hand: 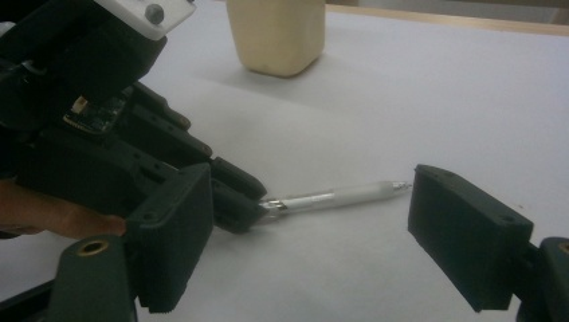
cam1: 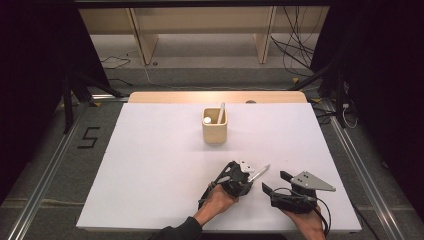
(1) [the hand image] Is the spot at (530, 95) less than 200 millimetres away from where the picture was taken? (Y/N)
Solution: N
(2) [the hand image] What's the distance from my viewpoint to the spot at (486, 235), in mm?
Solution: I'd estimate 68 millimetres.
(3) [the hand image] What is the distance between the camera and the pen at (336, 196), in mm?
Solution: I'd estimate 189 millimetres.
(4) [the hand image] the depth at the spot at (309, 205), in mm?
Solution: I'd say 188 millimetres.
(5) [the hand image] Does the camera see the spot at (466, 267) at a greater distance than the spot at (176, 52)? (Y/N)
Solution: N
